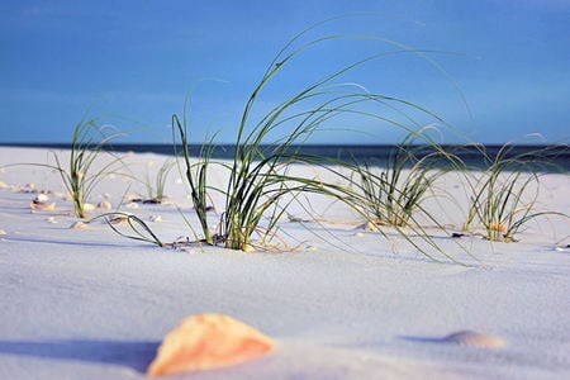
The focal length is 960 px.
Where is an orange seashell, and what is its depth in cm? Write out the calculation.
Position in the image: (208, 345)
Edge pixels: (150, 365), (270, 338)
Size in the image = sqrt((270 - 150)**2 + (365 - 338)**2) = 123 px
True size ~ 5.9 cm
Distance = focal length * true size / size in the image = 960 * 5.9 / 123 = 46.0 cm
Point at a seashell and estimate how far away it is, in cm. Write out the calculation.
Position in the image: (475, 340)
Edge pixels: (445, 337), (506, 342)
Size in the image = sqrt((506 - 445)**2 + (342 - 337)**2) = 61 px
True size ~ 3.3 cm
Distance = focal length * true size / size in the image = 960 * 3.3 / 61 = 51.9 cm
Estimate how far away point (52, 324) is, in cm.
52.9
